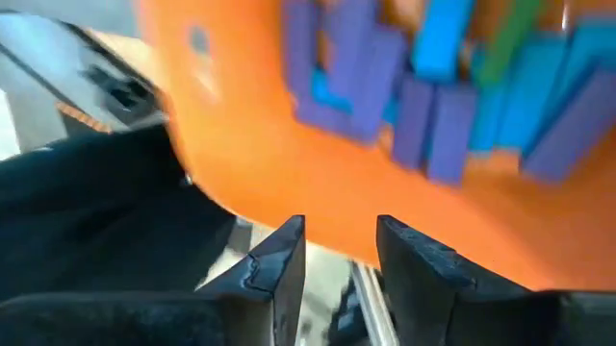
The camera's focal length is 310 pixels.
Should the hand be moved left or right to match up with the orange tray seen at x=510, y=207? Should be right.
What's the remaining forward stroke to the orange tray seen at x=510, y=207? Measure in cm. Around 12 centimeters forward.
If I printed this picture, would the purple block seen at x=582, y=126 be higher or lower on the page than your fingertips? The purple block seen at x=582, y=126 is higher in the picture.
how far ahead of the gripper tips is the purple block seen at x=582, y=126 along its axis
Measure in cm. Around 9 centimeters forward.
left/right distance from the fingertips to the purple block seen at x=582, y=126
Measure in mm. That's 156 millimeters to the right.
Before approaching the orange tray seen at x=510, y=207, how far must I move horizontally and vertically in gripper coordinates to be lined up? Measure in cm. It's 14 centimeters to the right and 5 centimeters down.
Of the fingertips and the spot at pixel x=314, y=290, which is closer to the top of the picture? The fingertips are closer to the top edge than the spot at pixel x=314, y=290.
